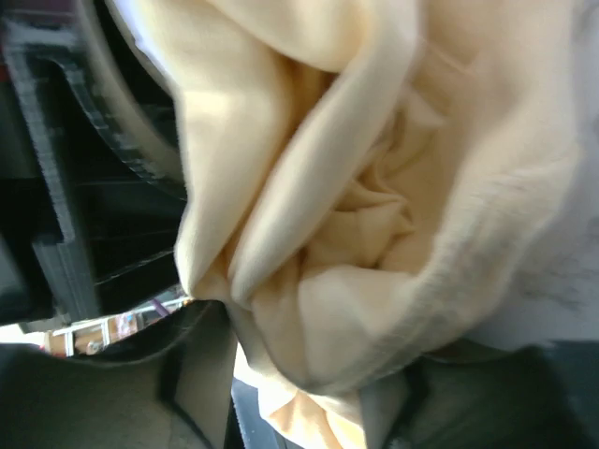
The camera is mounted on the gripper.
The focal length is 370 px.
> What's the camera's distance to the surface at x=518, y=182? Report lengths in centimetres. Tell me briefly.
Looks like 6.6 cm.
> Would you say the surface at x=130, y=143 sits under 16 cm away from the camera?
Yep
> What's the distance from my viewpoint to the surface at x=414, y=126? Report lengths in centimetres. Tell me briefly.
Somewhere near 8.0 cm.
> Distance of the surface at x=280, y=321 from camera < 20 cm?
Yep
